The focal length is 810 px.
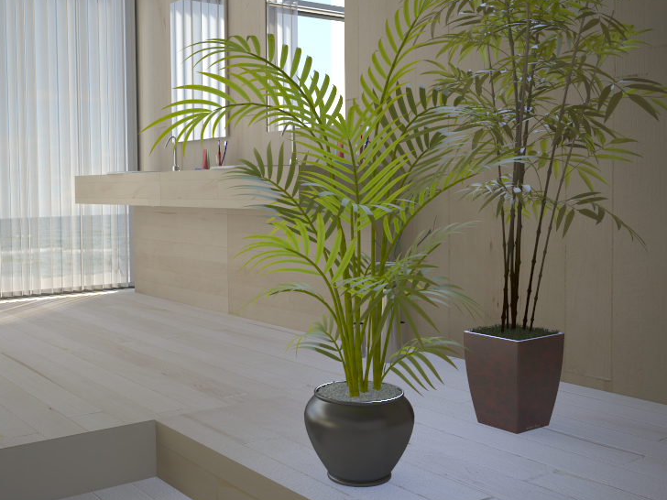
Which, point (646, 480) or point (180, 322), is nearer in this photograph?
point (646, 480)

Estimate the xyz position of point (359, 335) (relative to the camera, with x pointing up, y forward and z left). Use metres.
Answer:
(-0.20, 1.88, -0.06)

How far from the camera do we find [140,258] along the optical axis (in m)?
5.25

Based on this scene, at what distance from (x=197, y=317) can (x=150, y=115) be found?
66.8 inches

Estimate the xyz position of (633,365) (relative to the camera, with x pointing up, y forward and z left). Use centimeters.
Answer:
(-37, 269, -96)

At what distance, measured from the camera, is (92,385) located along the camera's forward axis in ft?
9.26

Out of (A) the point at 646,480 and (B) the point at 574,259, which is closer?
(A) the point at 646,480

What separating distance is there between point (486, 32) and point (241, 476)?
4.58ft

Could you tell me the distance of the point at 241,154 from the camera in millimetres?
4474

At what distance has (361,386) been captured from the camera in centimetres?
191

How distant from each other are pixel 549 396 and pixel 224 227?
2.44 meters

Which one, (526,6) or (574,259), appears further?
(574,259)

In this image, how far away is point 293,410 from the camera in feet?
8.24

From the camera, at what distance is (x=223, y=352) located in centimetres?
340

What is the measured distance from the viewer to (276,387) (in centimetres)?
280

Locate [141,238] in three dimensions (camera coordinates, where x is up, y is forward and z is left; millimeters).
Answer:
(74, 5227, 1252)

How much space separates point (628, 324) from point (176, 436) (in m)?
1.48

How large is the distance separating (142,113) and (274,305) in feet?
6.85

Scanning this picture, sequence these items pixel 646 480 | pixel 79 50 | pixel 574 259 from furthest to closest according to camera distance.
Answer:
pixel 79 50 > pixel 574 259 > pixel 646 480

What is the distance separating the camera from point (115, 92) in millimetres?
5303

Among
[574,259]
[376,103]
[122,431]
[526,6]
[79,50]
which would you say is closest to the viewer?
[376,103]

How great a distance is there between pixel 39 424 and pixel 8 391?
0.45 m

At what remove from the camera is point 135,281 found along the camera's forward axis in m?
5.34
